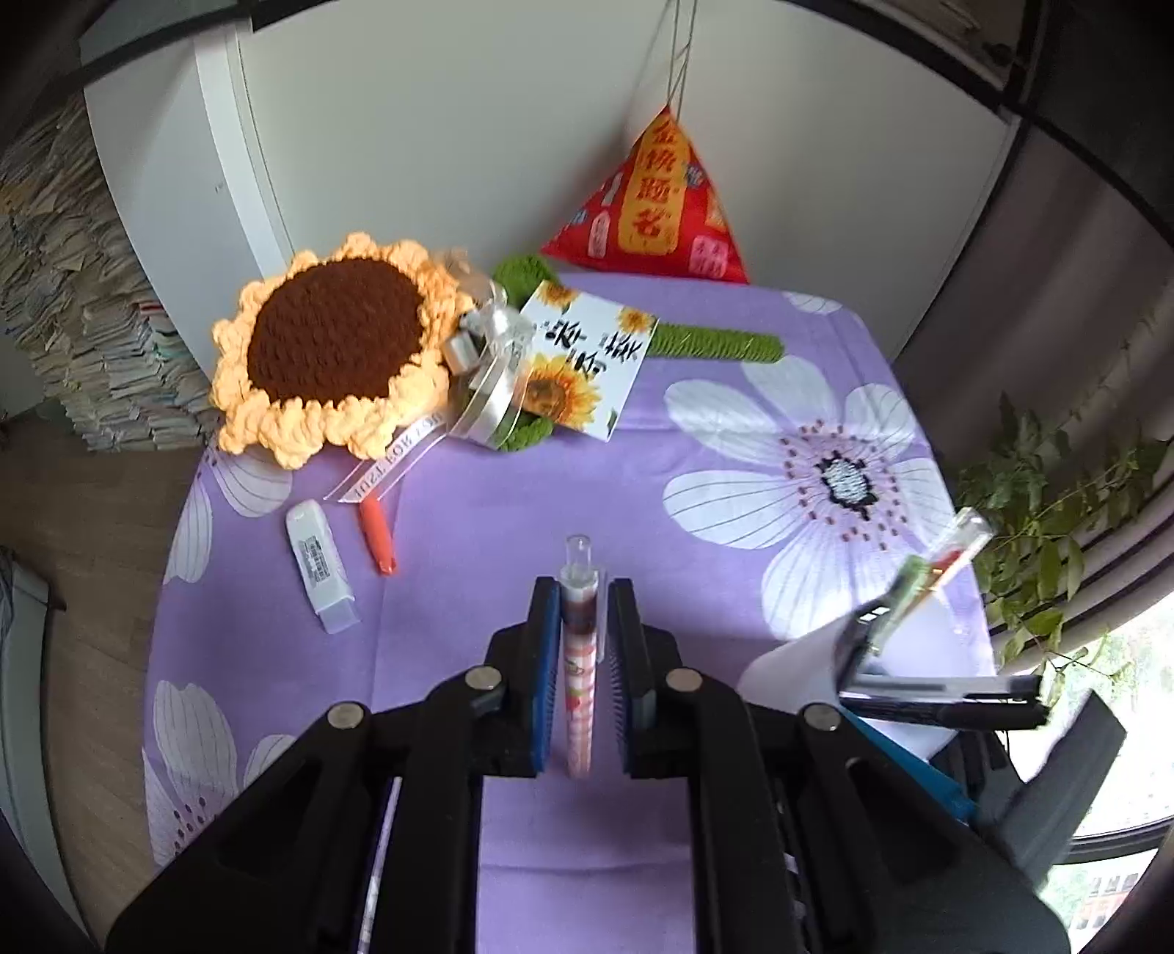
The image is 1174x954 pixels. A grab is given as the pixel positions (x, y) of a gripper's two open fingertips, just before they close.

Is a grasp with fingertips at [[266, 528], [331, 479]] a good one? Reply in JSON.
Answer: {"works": false, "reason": "misses"}

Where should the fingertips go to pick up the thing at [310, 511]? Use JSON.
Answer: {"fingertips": [[293, 582], [357, 548]]}

